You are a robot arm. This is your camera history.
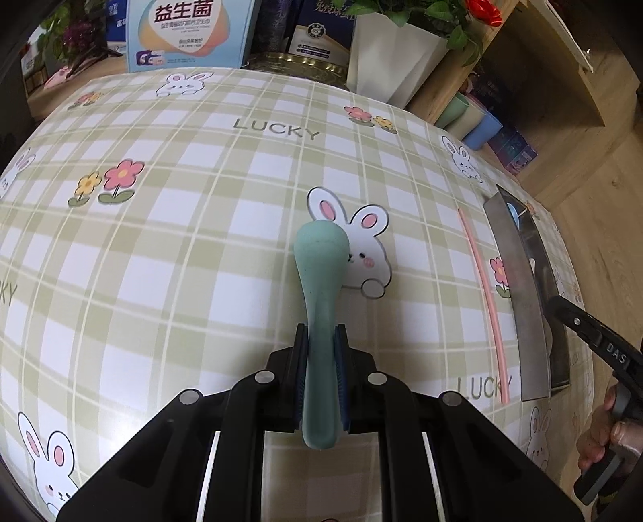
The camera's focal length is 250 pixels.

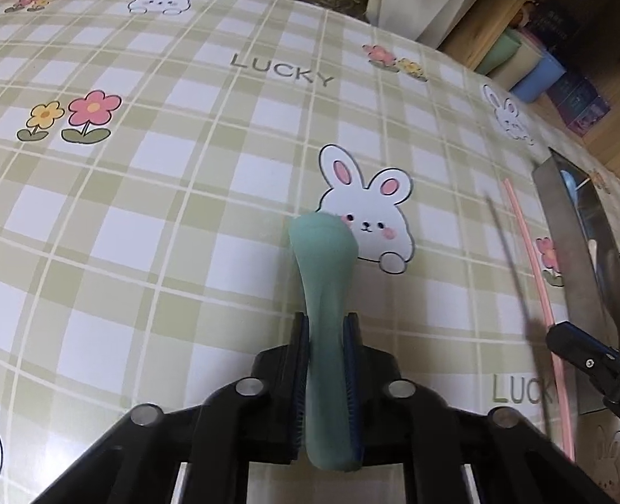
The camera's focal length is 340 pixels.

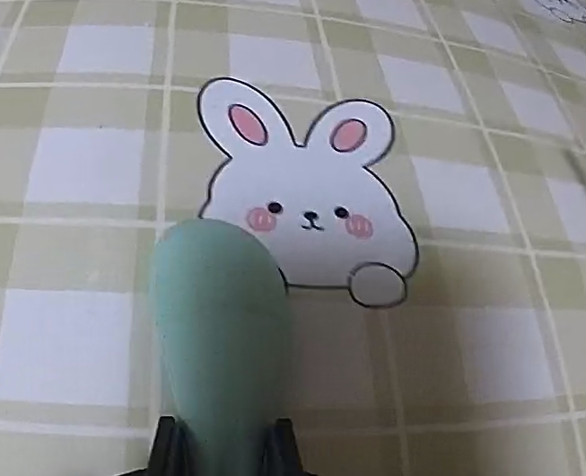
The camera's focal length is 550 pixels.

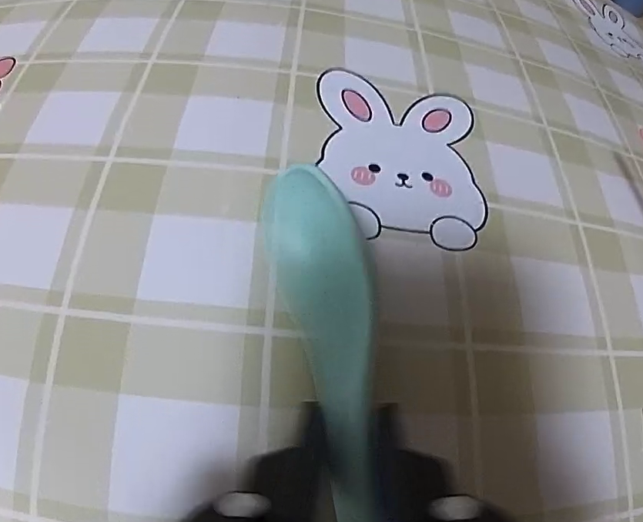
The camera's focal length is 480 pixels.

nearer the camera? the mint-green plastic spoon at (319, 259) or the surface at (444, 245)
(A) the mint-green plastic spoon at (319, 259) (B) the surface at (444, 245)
(A) the mint-green plastic spoon at (319, 259)
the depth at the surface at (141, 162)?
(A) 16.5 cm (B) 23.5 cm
(A) 16.5 cm
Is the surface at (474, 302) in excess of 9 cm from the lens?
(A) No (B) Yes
(B) Yes
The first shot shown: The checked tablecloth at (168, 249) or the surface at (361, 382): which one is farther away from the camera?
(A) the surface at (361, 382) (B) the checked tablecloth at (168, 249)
(B) the checked tablecloth at (168, 249)
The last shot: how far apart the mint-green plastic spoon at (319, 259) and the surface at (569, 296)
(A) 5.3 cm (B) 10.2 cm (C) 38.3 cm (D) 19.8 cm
(B) 10.2 cm
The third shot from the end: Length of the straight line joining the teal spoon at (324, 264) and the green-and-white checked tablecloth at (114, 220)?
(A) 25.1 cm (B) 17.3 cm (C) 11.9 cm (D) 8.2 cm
(C) 11.9 cm
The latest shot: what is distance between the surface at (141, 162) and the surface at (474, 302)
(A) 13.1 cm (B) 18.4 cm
(A) 13.1 cm
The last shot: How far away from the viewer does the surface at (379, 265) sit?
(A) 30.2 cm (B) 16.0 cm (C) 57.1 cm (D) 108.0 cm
(B) 16.0 cm
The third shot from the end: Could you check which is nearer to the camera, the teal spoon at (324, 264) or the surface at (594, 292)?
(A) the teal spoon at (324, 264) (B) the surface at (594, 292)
(A) the teal spoon at (324, 264)
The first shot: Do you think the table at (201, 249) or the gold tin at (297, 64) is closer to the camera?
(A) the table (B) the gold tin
(A) the table
